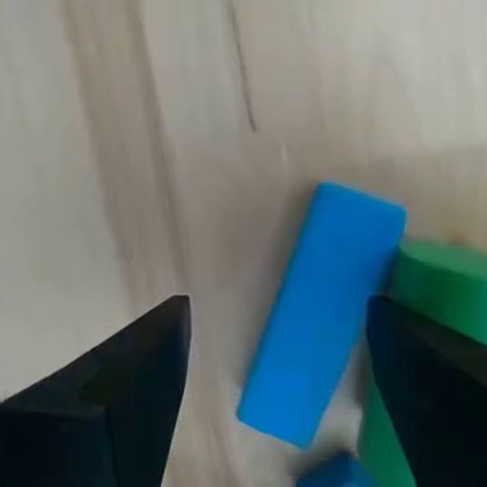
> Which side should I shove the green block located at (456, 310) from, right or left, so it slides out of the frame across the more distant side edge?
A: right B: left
A
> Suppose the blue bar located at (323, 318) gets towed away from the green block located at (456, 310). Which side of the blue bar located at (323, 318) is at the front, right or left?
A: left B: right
A
